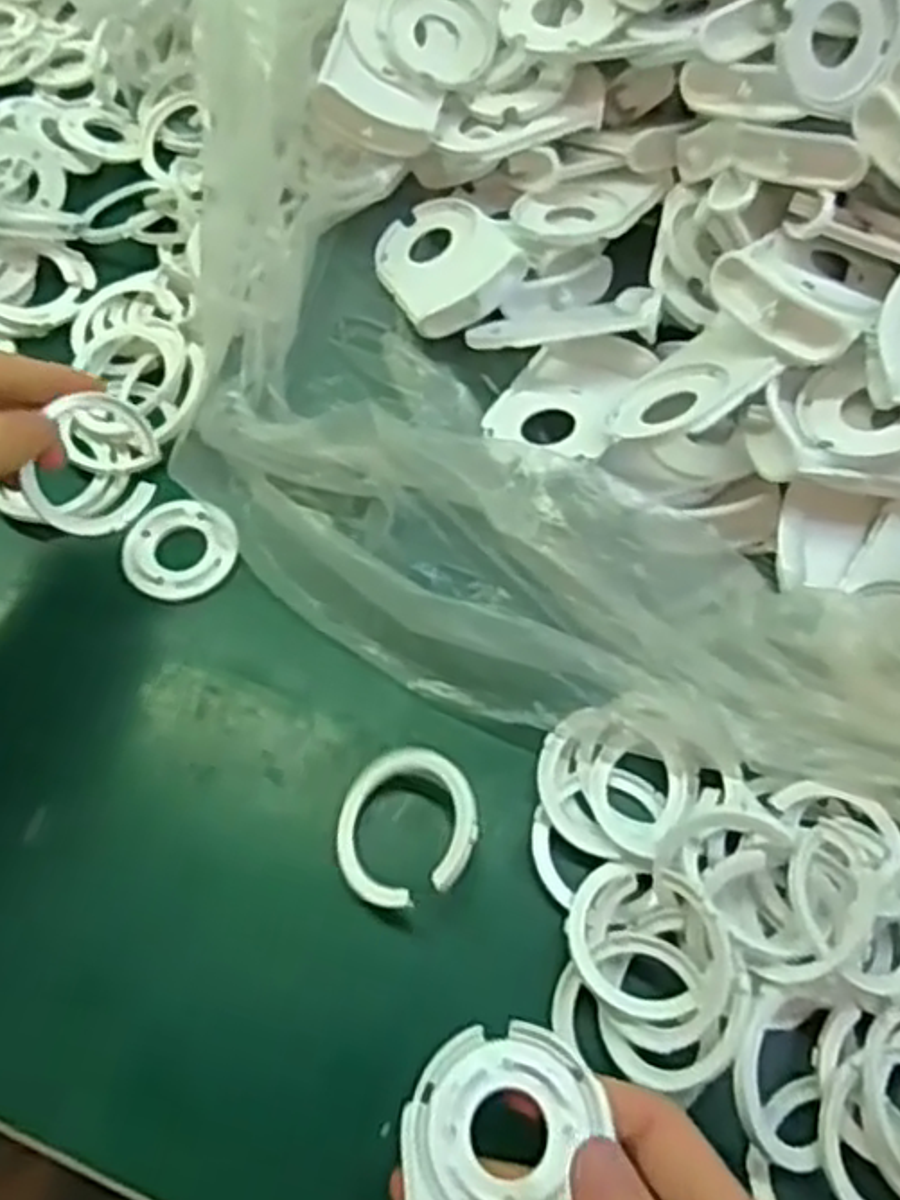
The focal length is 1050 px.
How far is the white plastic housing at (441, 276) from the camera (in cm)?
49.3
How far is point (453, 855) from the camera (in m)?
0.350
